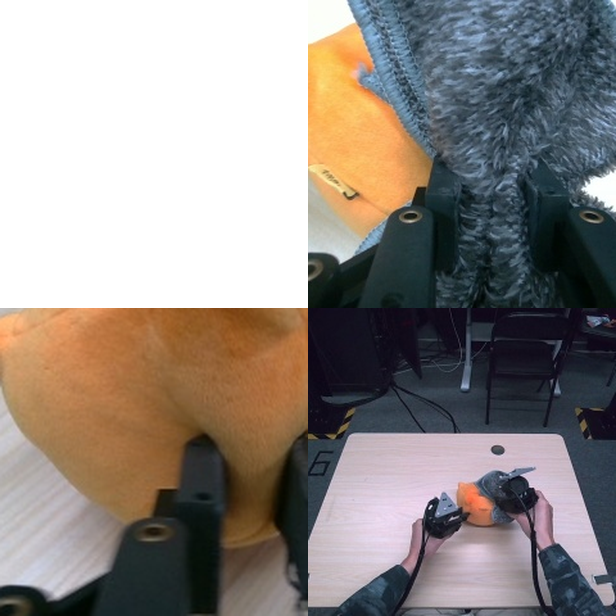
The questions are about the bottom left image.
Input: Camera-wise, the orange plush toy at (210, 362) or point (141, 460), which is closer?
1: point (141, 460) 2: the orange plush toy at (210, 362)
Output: 2
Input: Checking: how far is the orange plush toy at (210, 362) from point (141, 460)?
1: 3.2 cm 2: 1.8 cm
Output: 1
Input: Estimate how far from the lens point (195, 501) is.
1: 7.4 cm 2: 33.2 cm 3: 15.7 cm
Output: 1
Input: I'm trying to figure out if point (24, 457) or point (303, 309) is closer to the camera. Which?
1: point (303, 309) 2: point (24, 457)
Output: 1
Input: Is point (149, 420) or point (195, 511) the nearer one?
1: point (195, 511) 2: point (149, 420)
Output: 1
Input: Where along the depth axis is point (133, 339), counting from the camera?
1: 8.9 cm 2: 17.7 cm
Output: 1
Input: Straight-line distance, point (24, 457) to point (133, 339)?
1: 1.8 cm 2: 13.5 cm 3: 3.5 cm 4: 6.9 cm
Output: 2
